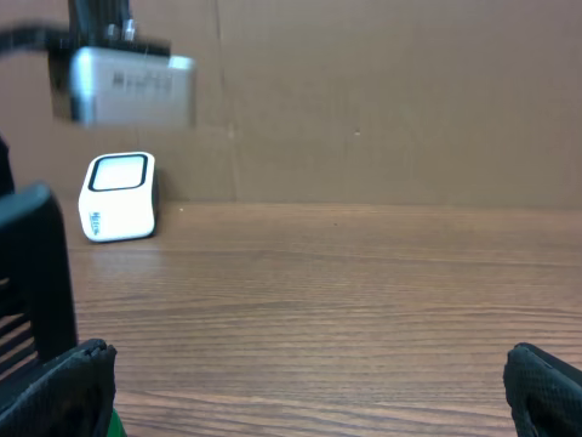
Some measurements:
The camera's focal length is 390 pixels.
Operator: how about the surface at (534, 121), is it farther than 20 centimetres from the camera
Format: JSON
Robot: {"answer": true}
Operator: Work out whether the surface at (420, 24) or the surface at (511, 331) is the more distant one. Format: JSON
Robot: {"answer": "surface at (420, 24)"}
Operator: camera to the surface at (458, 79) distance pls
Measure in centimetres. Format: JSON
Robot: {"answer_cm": 52}
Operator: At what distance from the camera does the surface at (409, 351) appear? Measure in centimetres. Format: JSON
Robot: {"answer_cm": 34}
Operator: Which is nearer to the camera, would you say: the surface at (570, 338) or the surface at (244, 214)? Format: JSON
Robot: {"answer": "surface at (570, 338)"}
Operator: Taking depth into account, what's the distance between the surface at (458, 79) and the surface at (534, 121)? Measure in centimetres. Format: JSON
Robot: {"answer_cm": 13}
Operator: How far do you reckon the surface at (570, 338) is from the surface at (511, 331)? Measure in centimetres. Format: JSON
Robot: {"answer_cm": 5}
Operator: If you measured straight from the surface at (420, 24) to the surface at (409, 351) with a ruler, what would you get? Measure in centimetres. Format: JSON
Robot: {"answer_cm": 41}
